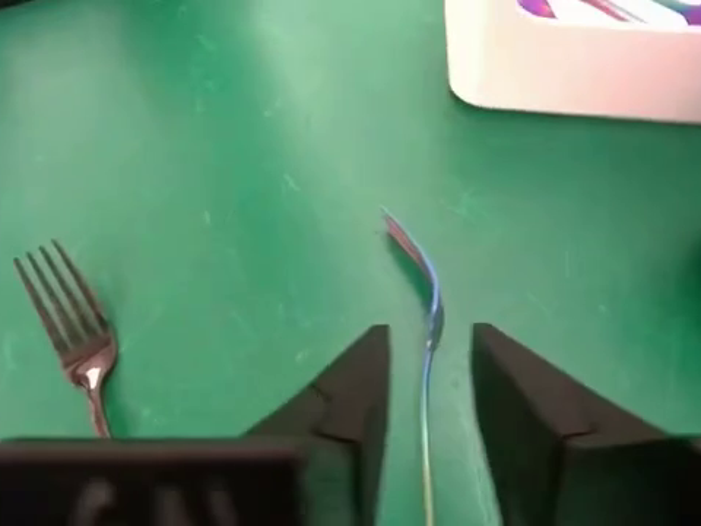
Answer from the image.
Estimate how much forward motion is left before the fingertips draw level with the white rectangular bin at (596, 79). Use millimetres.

154

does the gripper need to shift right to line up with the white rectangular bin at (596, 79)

Yes

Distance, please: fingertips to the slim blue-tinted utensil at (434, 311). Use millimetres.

99

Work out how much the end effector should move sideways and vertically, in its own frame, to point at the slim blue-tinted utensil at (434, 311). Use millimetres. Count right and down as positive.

13, 36

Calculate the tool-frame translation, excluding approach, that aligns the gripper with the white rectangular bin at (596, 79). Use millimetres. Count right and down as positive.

96, -60

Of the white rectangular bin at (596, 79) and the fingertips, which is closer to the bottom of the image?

The fingertips

